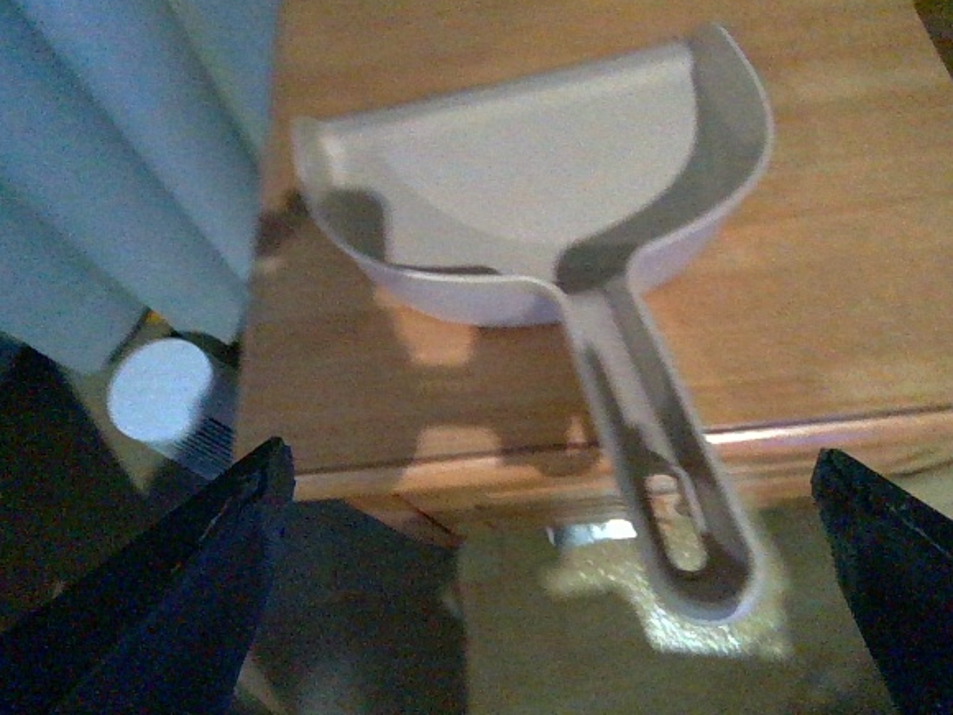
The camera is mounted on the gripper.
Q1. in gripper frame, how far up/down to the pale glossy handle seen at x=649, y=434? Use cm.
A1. Down 8.8 centimeters.

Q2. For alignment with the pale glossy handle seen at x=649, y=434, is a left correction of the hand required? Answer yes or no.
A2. No.

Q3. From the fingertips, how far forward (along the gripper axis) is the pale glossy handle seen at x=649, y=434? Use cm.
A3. About 11.6 centimeters.

